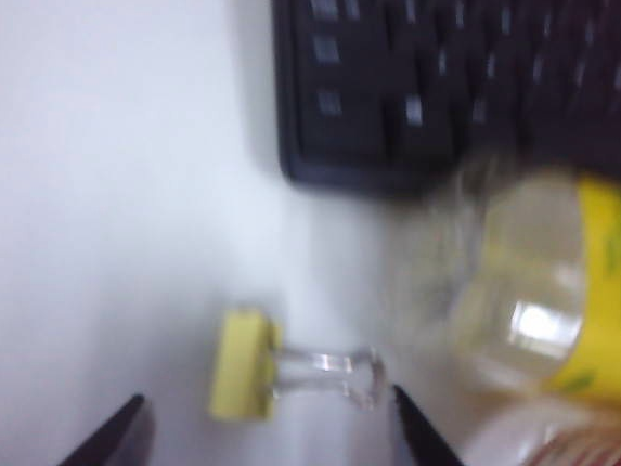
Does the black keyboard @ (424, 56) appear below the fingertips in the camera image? no
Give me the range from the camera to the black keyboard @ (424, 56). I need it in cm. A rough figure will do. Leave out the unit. 16
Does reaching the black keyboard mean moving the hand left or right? right
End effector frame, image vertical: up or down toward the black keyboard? up
